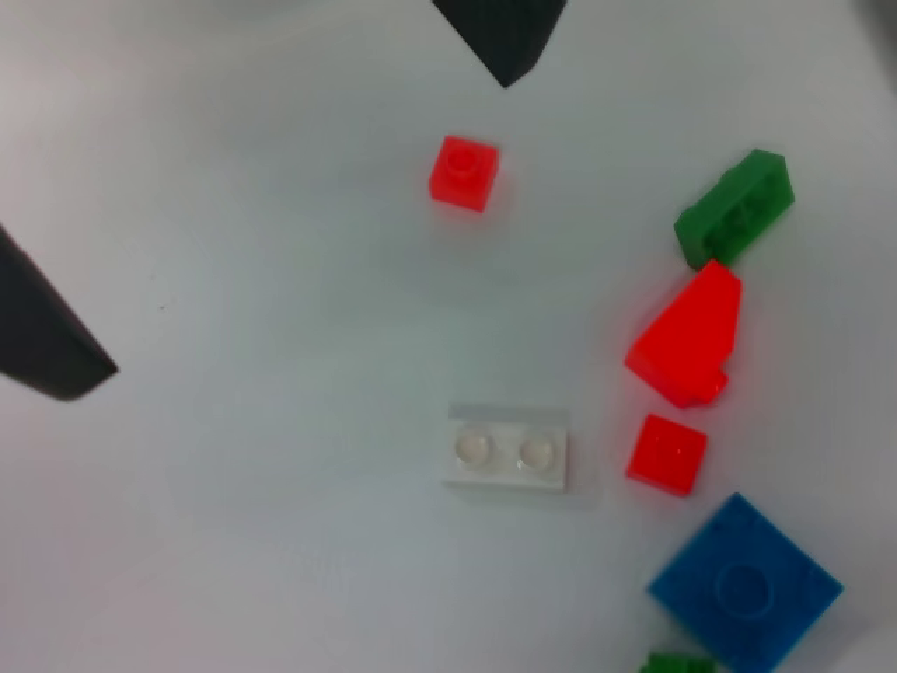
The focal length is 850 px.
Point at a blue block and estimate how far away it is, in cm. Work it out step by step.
Position in the image: (743, 588)
Endpoints: (700, 640), (788, 541)
Span in pixels = sqrt((788 - 700)^2 + (640 - 541)^2) = 132 px
Actual span ≈ 3.1 cm
Distance = focal length * actual span / span in pixels = 850 * 3.1 / 132 = 20.0 cm
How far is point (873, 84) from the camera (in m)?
0.241
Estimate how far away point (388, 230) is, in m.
0.237
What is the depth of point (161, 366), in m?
0.229
